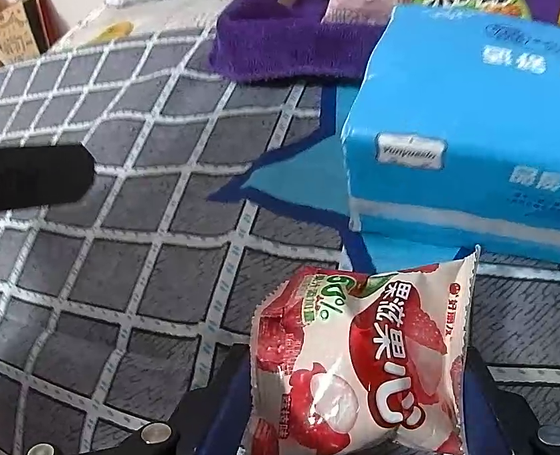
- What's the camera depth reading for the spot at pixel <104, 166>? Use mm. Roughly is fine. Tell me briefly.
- Maybe 216 millimeters.
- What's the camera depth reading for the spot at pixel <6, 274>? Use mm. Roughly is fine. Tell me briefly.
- Maybe 188 millimeters.
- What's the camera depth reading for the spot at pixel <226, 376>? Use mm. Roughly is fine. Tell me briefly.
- Maybe 97 millimeters.
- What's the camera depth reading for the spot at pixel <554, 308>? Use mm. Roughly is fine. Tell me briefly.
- Maybe 118 millimeters.
